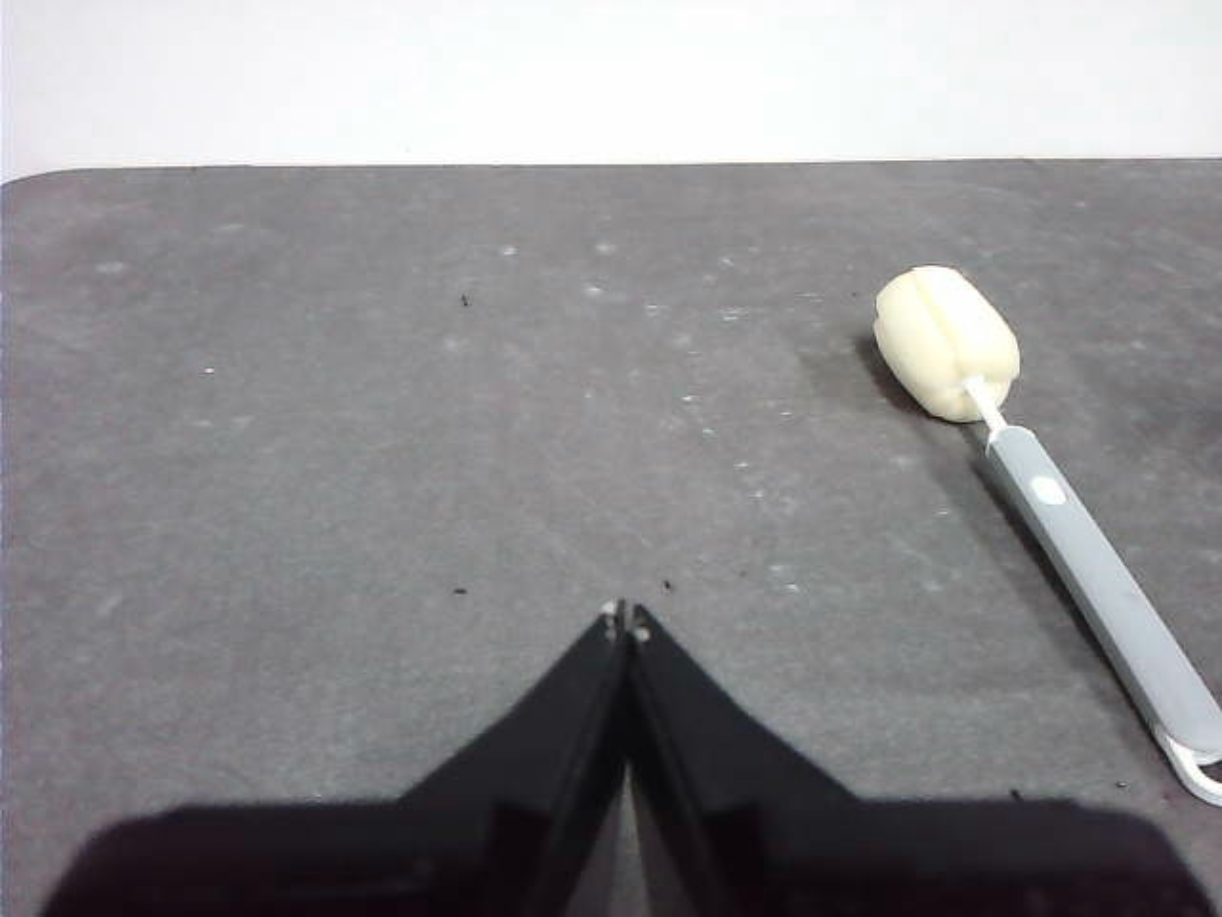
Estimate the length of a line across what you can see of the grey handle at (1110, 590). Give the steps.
Actual size ≈ 2.0 cm
Opposite edges: (1082, 609), (1133, 577)
Apparent size = √((1133 − 1082)² + (609 − 577)²) = 60 px
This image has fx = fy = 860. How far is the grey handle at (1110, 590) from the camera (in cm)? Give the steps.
Depth = focal length × actual size / apparent size = 860 × 2.0 / 60 = 28.7 cm
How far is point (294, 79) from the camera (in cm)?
66.1
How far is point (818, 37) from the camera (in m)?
0.696
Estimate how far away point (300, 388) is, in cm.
40.9
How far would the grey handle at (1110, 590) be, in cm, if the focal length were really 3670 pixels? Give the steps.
Depth = focal length × actual size / apparent size = 3670 × 2.0 / 60 = 122.3 cm
